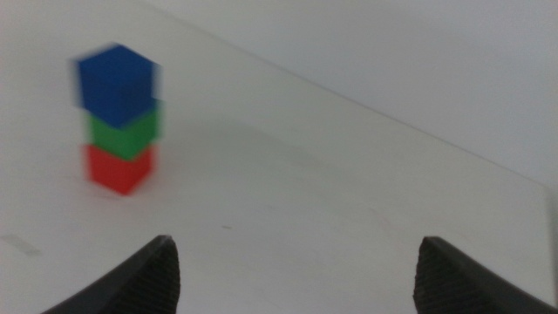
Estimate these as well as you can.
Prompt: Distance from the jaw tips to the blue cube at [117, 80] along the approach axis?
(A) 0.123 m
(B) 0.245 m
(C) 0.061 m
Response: B

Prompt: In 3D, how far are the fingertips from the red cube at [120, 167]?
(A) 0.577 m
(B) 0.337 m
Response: B

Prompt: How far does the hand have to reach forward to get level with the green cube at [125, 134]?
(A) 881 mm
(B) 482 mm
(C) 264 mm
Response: C

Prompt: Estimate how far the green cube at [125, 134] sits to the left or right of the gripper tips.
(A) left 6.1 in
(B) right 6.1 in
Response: A

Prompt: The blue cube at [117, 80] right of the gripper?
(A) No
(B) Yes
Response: A

